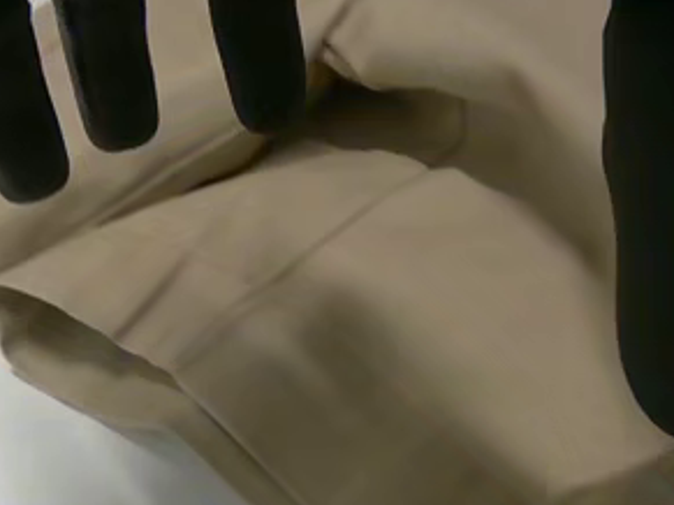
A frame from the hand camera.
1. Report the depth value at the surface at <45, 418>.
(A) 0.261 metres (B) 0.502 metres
A
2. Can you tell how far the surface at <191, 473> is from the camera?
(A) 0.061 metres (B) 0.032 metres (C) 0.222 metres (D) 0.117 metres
C
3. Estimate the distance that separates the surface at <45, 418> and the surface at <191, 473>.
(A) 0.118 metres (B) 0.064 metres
B
